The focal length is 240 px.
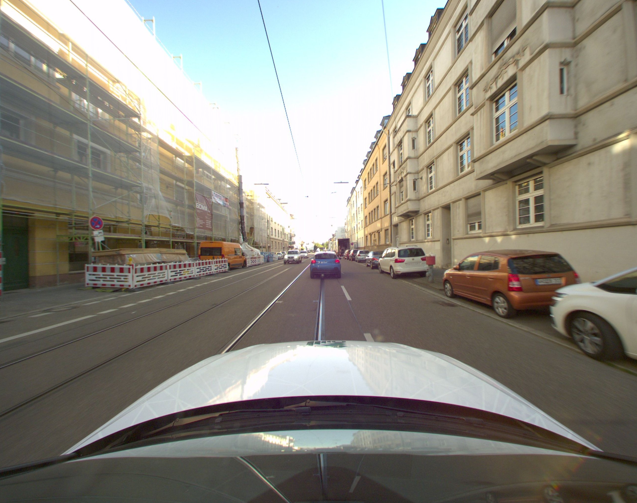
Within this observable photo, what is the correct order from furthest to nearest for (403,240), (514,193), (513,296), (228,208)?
(228,208) > (403,240) > (514,193) > (513,296)

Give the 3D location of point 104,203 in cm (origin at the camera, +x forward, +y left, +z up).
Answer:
(1167, 1022, 227)

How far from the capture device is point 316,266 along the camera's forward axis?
12566mm

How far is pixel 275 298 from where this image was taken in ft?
26.0

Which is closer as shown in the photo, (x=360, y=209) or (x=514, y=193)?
(x=514, y=193)

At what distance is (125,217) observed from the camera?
13.1 metres

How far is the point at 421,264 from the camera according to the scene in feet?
40.4

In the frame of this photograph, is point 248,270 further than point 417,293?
Yes

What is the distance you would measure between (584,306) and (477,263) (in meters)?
3.00

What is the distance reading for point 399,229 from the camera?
2389 centimetres

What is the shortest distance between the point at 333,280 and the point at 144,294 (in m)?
8.03

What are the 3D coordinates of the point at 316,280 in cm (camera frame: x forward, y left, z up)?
(1233, 11, -147)

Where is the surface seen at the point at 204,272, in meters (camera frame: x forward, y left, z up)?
(16.13, 7.54, -1.37)

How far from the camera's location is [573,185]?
7138 millimetres

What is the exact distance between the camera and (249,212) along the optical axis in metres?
35.6

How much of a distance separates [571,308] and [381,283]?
769cm

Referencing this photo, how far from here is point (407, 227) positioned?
21797 millimetres

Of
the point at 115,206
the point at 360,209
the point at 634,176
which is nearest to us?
the point at 634,176

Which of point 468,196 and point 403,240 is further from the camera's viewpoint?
point 403,240

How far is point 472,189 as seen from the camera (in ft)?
39.5

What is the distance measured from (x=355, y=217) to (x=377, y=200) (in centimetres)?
2355

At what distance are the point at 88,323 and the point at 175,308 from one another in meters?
1.72

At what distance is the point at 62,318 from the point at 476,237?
15.6m
